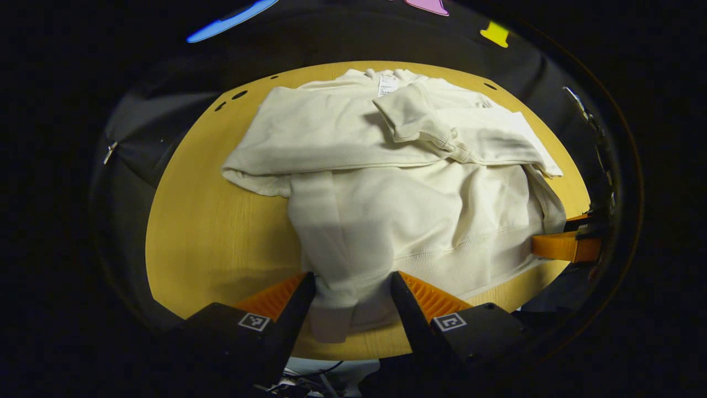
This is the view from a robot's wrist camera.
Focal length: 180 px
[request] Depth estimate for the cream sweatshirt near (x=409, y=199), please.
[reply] 152 mm
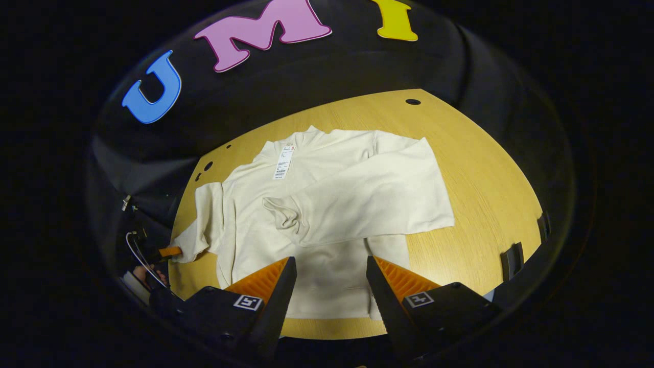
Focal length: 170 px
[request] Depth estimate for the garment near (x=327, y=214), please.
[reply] 281 mm
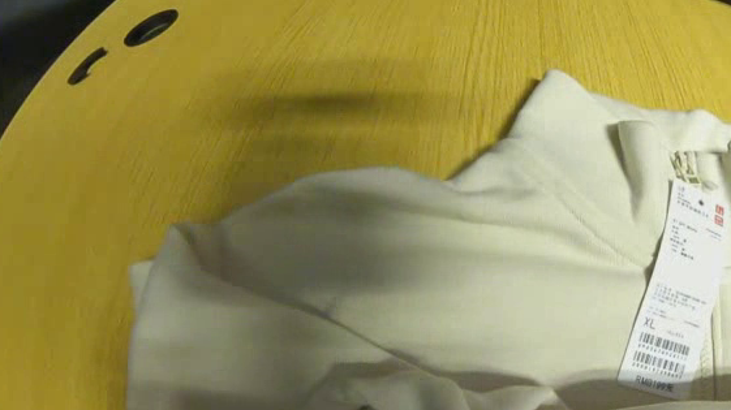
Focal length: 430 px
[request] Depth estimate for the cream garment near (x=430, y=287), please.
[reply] 178 mm
